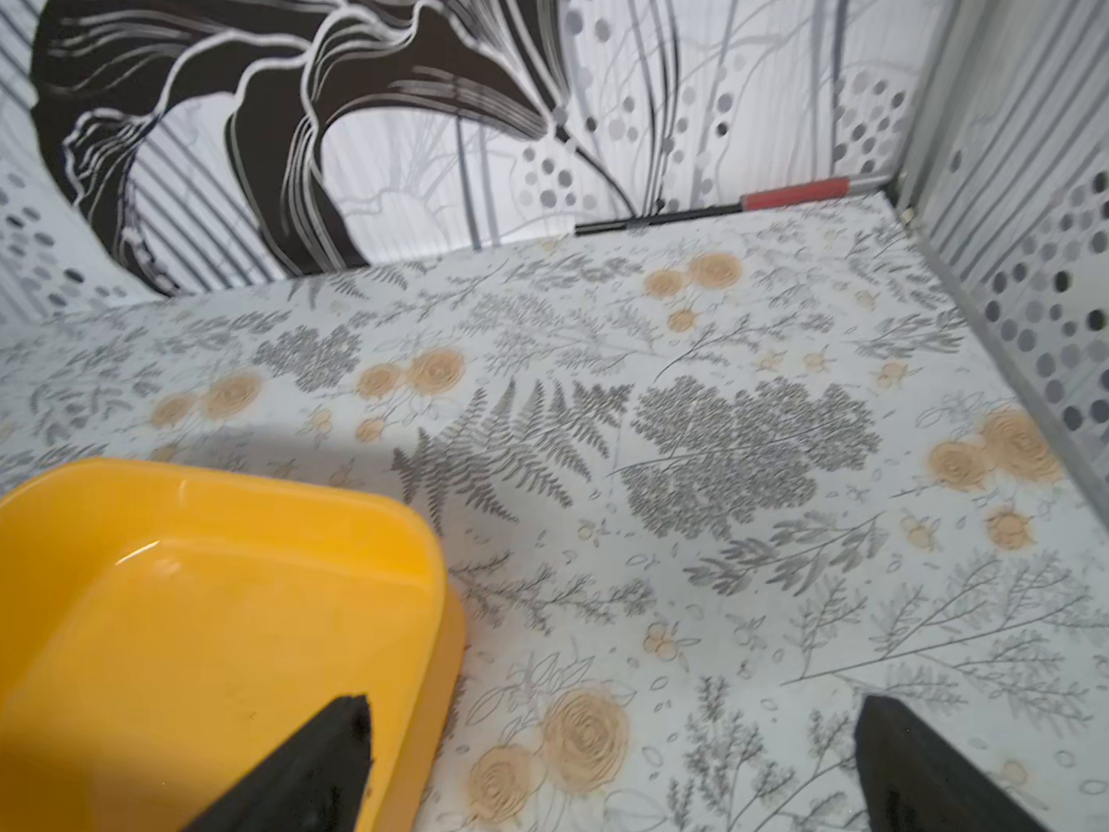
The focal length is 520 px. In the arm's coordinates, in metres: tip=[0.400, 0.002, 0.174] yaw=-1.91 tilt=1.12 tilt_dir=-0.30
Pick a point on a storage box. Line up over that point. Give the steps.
Storage box: pixel (144, 607)
Going straight down, the gripper lands at: (647, 803)
Gap right in the image ≈ -0.273 m
Gap up in the image ≈ 0.082 m
Image right, in the arm's axes = (cos(yaw), sin(yaw)) = (cos(-1.91), sin(-1.91)) = (-0.333, -0.943)
Image up, in the arm's axes = (-sin(yaw), cos(yaw)) = (0.943, -0.333)
Move = gap right * image right + gap up * image up = -0.273 * (-0.333, -0.943) + 0.082 * (0.943, -0.333) = (0.168, 0.230) m
New position = tip + move = (0.400, 0.002) + (0.168, 0.230) = (0.568, 0.232) m
Length of the move = sqrt(0.168^2 + 0.230^2) = 0.285 m
Already lined up (within 0.02 m)? 0.285 >= 0.02, so no
